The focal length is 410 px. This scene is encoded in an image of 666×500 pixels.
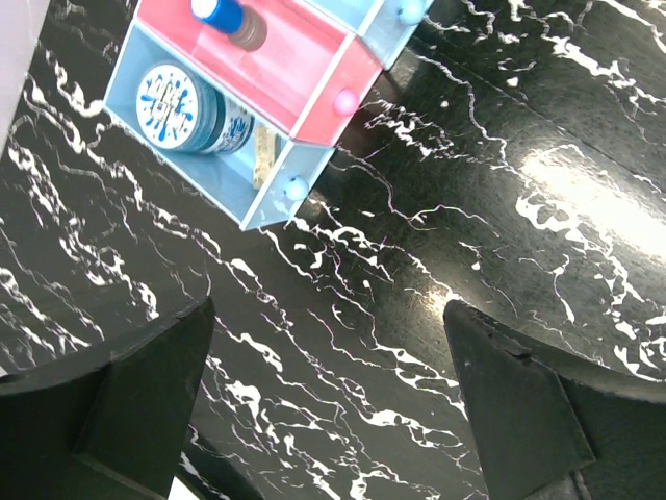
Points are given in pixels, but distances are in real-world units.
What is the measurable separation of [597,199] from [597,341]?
0.337ft

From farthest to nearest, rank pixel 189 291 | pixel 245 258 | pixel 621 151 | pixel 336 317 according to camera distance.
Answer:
1. pixel 189 291
2. pixel 245 258
3. pixel 336 317
4. pixel 621 151

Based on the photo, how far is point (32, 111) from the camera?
453 millimetres

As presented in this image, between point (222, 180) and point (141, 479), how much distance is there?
10.74 inches

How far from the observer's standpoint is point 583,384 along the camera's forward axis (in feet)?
0.234

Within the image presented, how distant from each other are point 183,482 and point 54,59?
46.9cm

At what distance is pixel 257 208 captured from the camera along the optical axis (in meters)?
0.289

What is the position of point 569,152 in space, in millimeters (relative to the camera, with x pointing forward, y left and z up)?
(283, -166, 71)

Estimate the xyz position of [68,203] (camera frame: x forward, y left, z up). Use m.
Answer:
(0.454, 0.301, 0.057)

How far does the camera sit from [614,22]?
264mm

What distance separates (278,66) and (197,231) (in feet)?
0.566

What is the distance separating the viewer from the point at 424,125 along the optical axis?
314 millimetres

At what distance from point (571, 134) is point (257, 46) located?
25.7 centimetres

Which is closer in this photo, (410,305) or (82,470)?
(82,470)

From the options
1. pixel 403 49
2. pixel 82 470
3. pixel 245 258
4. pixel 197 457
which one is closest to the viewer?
pixel 82 470

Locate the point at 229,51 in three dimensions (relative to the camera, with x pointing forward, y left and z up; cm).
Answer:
(35.6, 9.3, 17.9)

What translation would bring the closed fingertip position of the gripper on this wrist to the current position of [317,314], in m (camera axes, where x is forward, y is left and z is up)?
(0.218, 0.013, -0.035)

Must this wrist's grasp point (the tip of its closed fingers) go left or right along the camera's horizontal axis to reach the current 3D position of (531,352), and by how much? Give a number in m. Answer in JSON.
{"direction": "right", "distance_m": 0.047}

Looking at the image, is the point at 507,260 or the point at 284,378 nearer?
the point at 507,260

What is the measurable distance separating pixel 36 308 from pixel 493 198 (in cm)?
53.7

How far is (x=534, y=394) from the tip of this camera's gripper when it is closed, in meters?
0.079

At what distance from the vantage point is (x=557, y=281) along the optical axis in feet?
0.975

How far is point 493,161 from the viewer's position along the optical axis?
0.301 metres

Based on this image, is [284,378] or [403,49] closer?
[403,49]

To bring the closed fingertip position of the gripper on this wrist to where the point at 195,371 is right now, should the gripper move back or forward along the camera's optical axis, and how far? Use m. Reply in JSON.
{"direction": "back", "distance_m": 0.019}

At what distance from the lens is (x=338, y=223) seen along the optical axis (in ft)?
1.143

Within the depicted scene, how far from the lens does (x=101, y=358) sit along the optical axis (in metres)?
0.086
